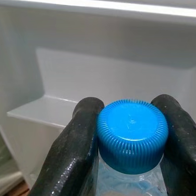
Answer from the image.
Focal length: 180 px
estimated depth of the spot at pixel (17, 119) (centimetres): 37.0
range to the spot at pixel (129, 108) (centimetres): 7.9
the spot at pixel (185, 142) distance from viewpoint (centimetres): 6.0
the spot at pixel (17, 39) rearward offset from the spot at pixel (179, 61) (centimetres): 8.3
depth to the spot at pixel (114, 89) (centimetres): 29.4
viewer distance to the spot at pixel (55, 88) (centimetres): 34.8
